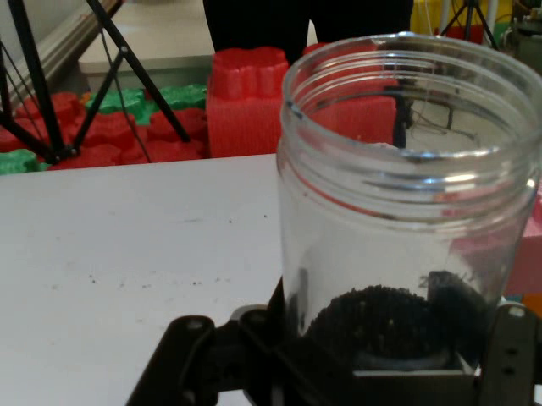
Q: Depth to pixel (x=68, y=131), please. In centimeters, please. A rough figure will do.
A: about 107 centimeters
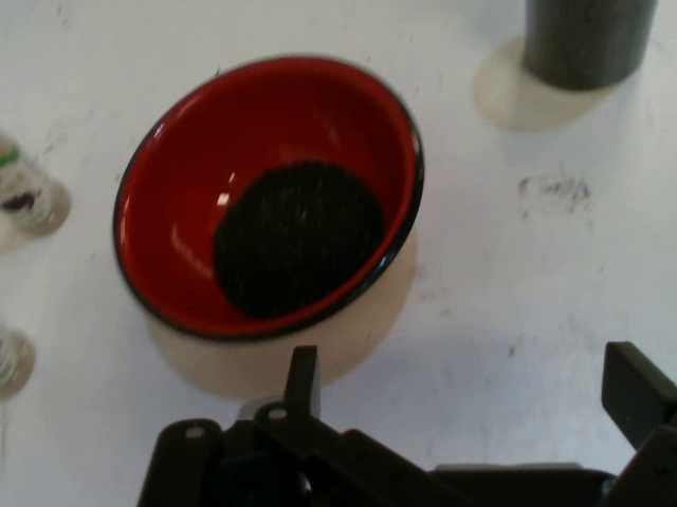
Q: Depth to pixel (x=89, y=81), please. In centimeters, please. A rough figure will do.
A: about 47 centimeters
